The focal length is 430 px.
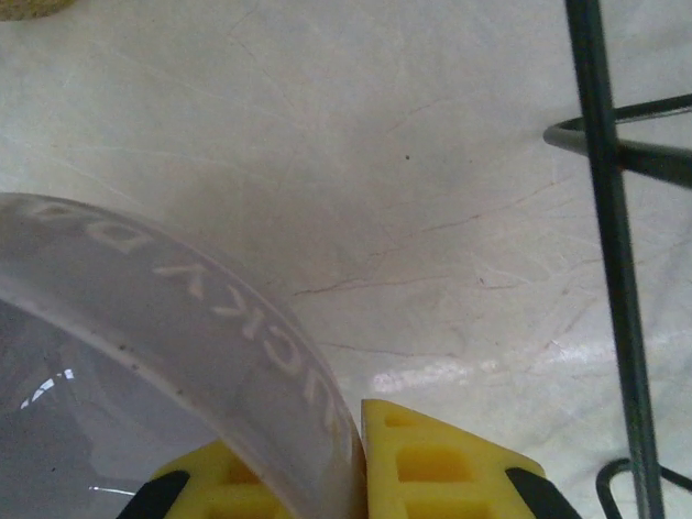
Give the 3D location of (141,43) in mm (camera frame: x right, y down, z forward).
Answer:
(-59, -62, 122)

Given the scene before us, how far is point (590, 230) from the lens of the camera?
12.4 centimetres

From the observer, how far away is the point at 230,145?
127 millimetres

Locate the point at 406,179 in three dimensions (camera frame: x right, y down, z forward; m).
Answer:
(0.017, -0.023, 0.125)

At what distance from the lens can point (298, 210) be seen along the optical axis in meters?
0.130

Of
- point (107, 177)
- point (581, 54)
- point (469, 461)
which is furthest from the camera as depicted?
point (107, 177)

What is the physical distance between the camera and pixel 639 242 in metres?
0.124

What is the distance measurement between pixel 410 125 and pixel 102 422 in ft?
0.373

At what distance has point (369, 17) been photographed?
11.5 centimetres

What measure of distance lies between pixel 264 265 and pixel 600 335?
10.6 centimetres

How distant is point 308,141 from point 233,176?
0.025 metres

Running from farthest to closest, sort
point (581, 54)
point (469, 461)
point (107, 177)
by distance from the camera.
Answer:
1. point (107, 177)
2. point (581, 54)
3. point (469, 461)

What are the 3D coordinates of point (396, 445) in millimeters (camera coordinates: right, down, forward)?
(8, 30, 70)

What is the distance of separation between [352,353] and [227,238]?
0.054 m

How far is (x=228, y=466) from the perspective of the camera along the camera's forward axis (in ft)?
0.210

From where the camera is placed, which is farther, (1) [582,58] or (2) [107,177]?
(2) [107,177]

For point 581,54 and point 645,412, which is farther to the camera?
point 645,412

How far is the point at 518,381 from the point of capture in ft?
0.453

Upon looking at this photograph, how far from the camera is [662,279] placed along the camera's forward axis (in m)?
0.126

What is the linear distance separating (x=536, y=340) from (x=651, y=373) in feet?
0.122

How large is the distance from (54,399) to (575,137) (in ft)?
0.496

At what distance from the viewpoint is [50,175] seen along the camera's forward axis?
135 mm

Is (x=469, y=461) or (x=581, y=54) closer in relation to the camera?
(x=469, y=461)
